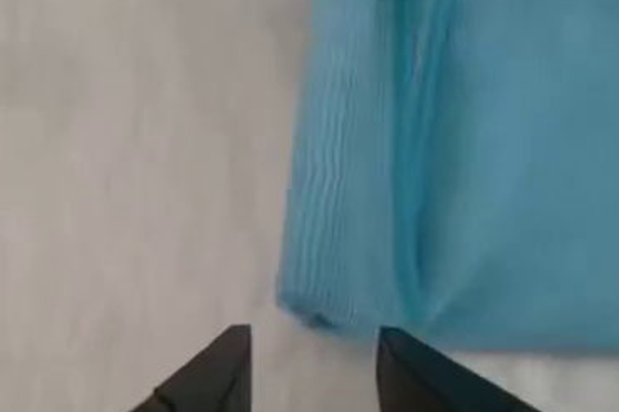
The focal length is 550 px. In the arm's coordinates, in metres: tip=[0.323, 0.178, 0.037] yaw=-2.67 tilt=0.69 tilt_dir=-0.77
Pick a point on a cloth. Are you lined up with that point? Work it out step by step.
Cloth: pixel (546, 191)
Where the gripper would land, going straight down: (346, 364)
Offset right in the image ≈ 0.058 m
Offset up in the image ≈ 0.047 m
Image right, in the arm's axes = (cos(yaw), sin(yaw)) = (cos(-2.67), sin(-2.67)) = (-0.891, -0.454)
Image up, in the arm's axes = (-sin(yaw), cos(yaw)) = (0.454, -0.891)
Move = offset right * image right + offset up * image up = 0.058 * (-0.891, -0.454) + 0.047 * (0.454, -0.891) = (-0.030, -0.068) m
New position = tip + move = (0.323, 0.178) + (-0.030, -0.068) = (0.293, 0.110) m
Length of the move = sqrt((-0.030)^2 + (-0.068)^2) = 0.074 m
Lined up (within 0.02 m)? 0.074 >= 0.02, so no
